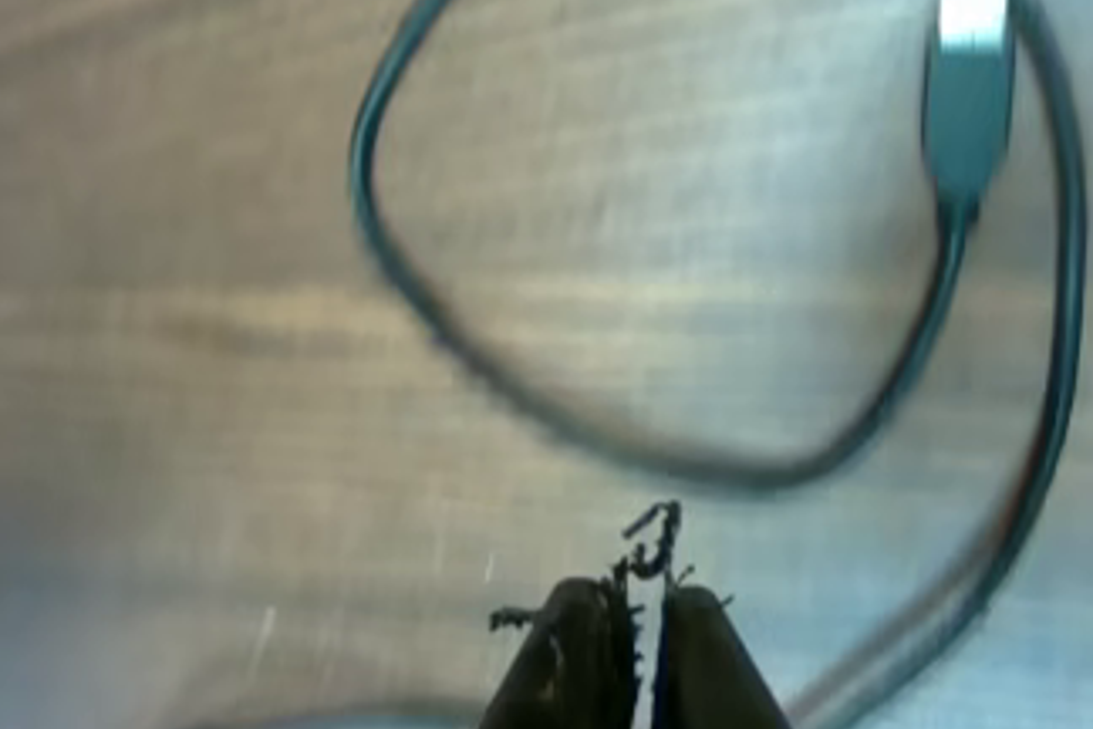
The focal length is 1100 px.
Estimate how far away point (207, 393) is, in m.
0.271
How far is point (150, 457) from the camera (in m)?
0.279
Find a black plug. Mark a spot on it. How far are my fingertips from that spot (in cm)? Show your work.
Where the fingertips would meet: pixel (656, 640), depth ≈ 9.5 cm
Black plug: pixel (973, 45), depth ≈ 20.9 cm
Ahead = object depth - fingertip depth = 20.9 - 9.5 = 11.4 cm
Right of the fingertips ≈ 6.0 cm
Down from the fingertips ≈ -7.2 cm
Distance = sqrt(ahead^2 + right^2 + down^2) = sqrt(11.4^2 + 6.0^2 + (-7.2)^2) = 14.8 cm
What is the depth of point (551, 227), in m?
0.240
